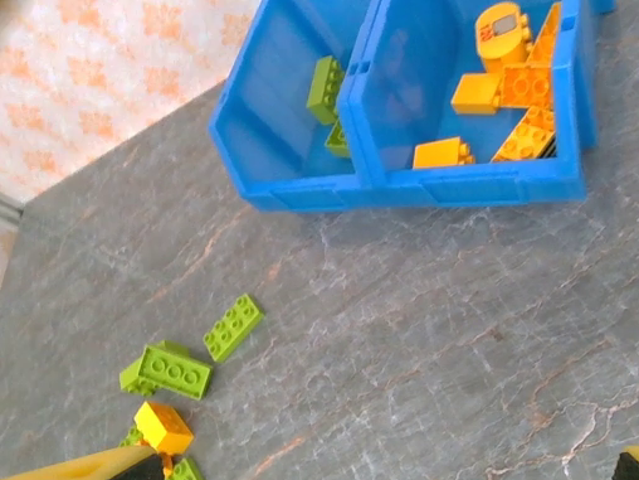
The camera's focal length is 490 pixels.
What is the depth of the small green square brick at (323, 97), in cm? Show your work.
True span ≈ 7.0 cm
Opposite edges: (319, 121), (331, 55)
Span in the image = √((331 − 319)² + (121 − 55)²) = 67 px
Distance = focal length × true span ÷ span in the image = 490 × 7.0 ÷ 67 = 51.2 cm
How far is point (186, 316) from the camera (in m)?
0.520
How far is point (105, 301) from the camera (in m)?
0.607
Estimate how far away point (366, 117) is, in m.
0.351
